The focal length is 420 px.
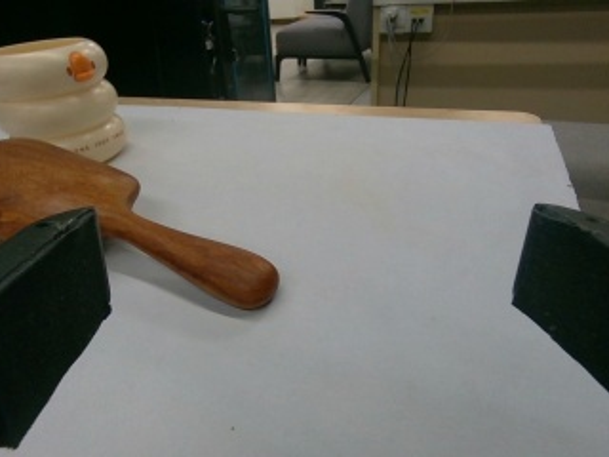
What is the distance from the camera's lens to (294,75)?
368.3 centimetres

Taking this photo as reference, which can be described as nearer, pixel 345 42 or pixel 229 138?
pixel 229 138

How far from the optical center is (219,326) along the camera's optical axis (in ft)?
0.623

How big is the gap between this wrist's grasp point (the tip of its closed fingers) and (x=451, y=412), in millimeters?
85

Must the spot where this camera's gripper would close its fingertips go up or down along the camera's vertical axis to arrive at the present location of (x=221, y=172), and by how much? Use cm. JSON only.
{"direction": "up", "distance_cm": 5.2}

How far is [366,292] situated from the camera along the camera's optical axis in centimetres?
20.5

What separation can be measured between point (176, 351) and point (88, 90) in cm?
26.3

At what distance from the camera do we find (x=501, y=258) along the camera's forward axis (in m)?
0.220

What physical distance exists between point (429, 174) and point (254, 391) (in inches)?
8.29

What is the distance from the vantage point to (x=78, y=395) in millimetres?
161

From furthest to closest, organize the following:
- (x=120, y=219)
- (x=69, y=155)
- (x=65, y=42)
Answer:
1. (x=65, y=42)
2. (x=69, y=155)
3. (x=120, y=219)

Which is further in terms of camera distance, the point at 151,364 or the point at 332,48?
the point at 332,48

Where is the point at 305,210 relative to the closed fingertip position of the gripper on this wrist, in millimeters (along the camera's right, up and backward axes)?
(-2, 18, -164)

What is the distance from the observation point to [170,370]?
0.170 m

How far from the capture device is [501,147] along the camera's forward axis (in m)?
0.339

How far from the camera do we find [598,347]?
0.076 meters

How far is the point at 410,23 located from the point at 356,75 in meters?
2.215

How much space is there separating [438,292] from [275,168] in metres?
0.179

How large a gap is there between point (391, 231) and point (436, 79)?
54.10 inches

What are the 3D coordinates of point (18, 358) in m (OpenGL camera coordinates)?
(-0.044, -0.020, -0.061)

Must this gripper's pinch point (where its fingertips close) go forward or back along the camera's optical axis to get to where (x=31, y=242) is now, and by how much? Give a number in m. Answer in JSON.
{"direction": "back", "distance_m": 0.043}

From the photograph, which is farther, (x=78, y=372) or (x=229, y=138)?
(x=229, y=138)

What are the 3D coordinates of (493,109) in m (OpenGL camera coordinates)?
(0.633, 0.399, -1.419)

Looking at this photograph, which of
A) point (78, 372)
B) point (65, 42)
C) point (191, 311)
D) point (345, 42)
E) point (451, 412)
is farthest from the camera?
point (345, 42)

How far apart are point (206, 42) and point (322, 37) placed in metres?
1.918

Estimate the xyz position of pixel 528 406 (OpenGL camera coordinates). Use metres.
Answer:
(0.078, -0.063, -0.149)

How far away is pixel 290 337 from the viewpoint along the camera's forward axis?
0.183 metres
